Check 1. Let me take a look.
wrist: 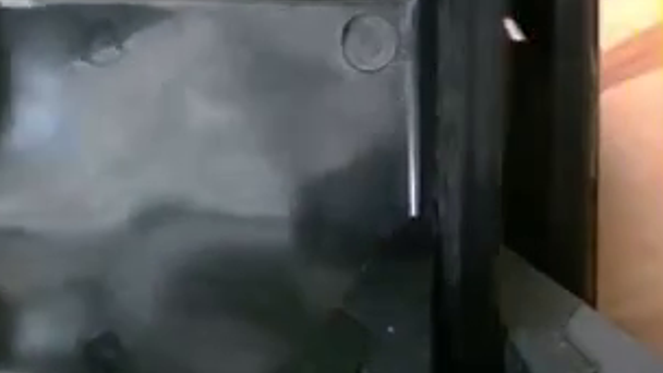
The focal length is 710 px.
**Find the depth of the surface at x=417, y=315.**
Along the camera's viewing axis, the surface at x=417, y=315 is 7.3 cm out.

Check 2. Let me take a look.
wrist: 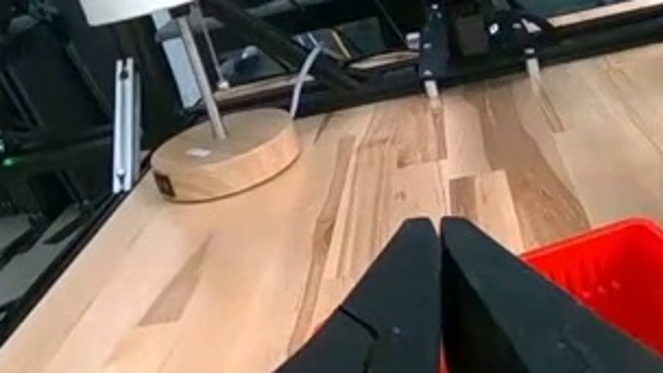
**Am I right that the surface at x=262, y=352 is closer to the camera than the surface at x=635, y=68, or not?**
Yes

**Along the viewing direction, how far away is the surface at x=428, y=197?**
Along the camera's viewing axis, the surface at x=428, y=197 is 53.9 cm out.

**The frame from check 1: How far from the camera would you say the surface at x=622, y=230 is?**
The estimated depth of the surface at x=622, y=230 from the camera is 13.8 cm.

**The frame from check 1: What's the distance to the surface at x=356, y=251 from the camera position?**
Measured from the camera, the surface at x=356, y=251 is 15.5 cm away.

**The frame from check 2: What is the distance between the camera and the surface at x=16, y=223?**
The camera is separated from the surface at x=16, y=223 by 323.0 cm.

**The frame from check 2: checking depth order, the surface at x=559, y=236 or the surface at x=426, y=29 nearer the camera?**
Between the surface at x=559, y=236 and the surface at x=426, y=29, the lens is nearest to the surface at x=559, y=236.

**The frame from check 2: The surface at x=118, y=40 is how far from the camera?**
Relative to the camera, the surface at x=118, y=40 sits at a depth of 76.5 cm.

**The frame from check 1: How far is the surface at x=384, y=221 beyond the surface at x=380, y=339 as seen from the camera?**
The depth offset of the surface at x=384, y=221 relative to the surface at x=380, y=339 is 8.4 cm.

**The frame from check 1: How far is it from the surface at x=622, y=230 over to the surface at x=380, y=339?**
distance from the surface at x=622, y=230 to the surface at x=380, y=339 is roughly 8.8 cm

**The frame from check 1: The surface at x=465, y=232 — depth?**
Looking through the camera, the surface at x=465, y=232 is about 8.0 cm away.

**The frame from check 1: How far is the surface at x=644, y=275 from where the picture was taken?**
The camera's distance to the surface at x=644, y=275 comes out to 13.5 cm.

